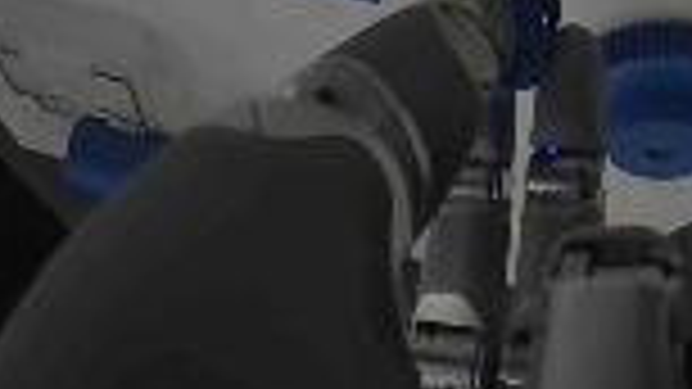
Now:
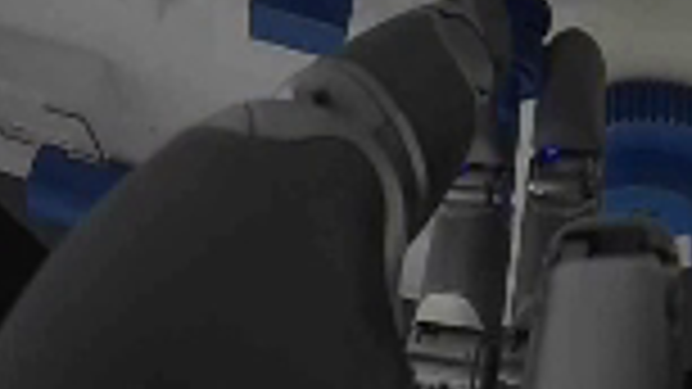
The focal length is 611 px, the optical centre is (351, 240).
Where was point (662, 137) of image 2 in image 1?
[677, 74]
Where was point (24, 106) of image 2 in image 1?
[70, 72]
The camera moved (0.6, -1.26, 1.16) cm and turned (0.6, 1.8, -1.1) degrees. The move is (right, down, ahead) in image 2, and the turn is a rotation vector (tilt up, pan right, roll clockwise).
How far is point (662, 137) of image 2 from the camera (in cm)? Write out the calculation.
Same point in image 1: (677, 74)
Lens distortion: too large to triangulate
Depth ~ 15.0 cm
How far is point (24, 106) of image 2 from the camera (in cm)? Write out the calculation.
Same point in image 1: (70, 72)
Lens distortion: too large to triangulate
Depth ~ 21.4 cm
